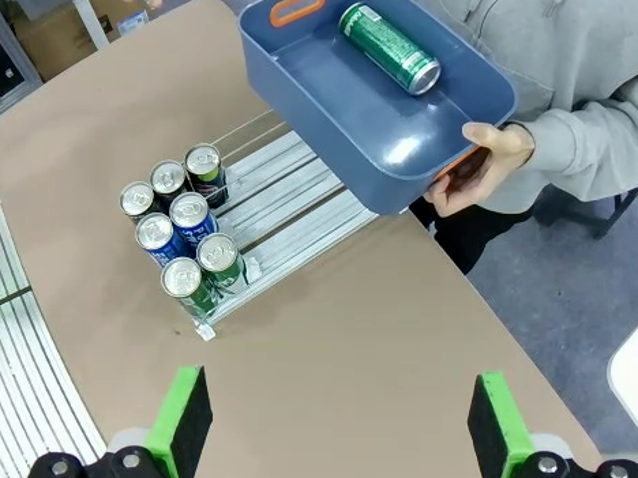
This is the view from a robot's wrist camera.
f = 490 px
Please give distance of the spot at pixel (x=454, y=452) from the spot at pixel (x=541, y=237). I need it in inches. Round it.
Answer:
About 52 inches.
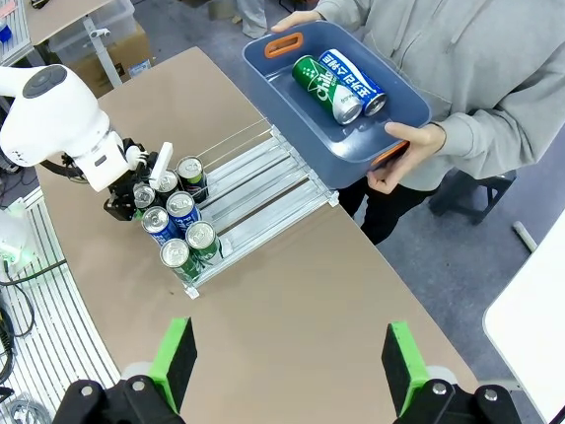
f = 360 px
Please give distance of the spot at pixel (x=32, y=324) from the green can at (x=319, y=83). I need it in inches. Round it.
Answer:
About 37 inches.
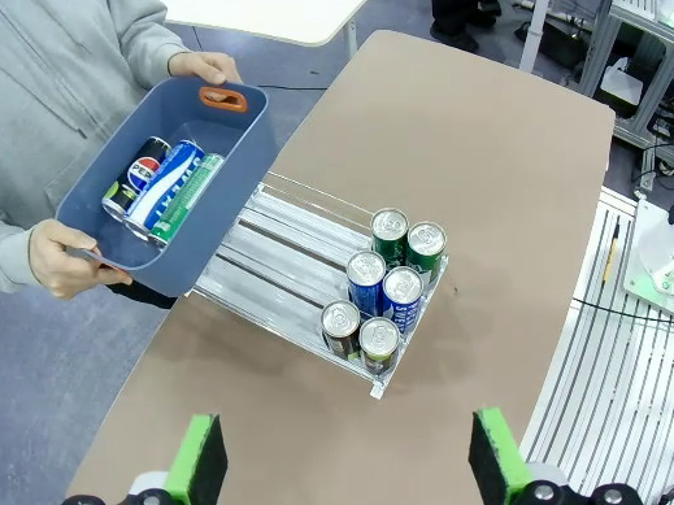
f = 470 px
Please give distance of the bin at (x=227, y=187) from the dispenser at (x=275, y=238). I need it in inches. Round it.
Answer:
About 9 inches.
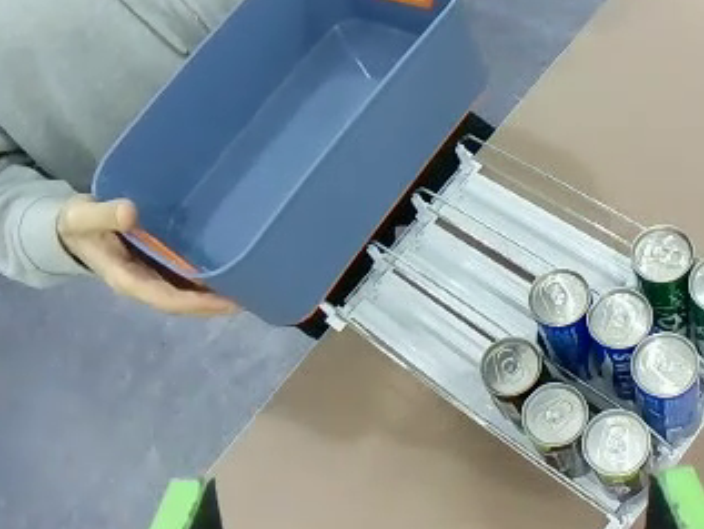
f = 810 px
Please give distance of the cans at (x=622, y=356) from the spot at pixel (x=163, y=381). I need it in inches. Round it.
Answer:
About 64 inches.
